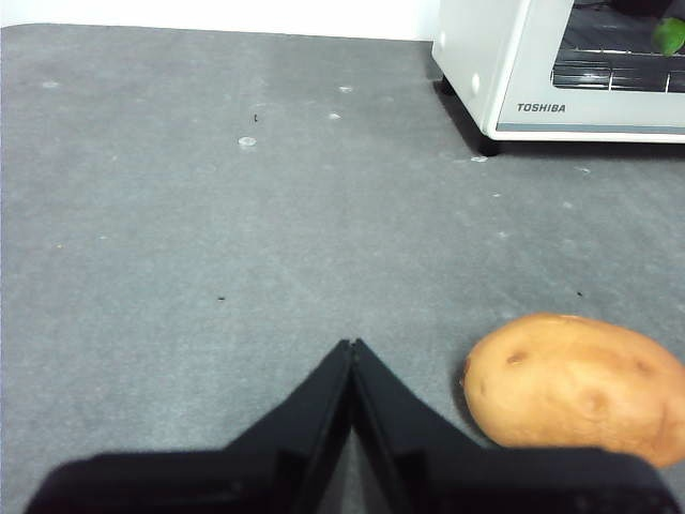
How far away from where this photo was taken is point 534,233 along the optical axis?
35.0cm

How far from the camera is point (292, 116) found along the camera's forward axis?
47.6 centimetres

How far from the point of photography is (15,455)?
204mm

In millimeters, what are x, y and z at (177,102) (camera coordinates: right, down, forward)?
(-171, -153, 481)

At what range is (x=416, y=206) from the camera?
36.8 centimetres

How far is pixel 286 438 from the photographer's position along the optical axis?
0.082 metres

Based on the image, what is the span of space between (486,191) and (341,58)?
326mm

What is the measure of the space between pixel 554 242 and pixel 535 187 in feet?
0.238

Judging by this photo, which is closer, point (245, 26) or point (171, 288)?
point (171, 288)

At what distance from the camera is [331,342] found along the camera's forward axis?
26.1 cm

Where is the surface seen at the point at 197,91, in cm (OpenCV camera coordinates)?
(-15.8, -17.2, 50.4)

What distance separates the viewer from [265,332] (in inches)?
10.35

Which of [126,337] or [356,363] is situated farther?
[126,337]

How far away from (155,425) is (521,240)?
10.10 inches

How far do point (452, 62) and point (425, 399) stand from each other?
37.2cm

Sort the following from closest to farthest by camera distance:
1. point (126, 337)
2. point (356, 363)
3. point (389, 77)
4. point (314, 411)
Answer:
point (314, 411) → point (356, 363) → point (126, 337) → point (389, 77)

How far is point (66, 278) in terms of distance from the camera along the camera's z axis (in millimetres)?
284
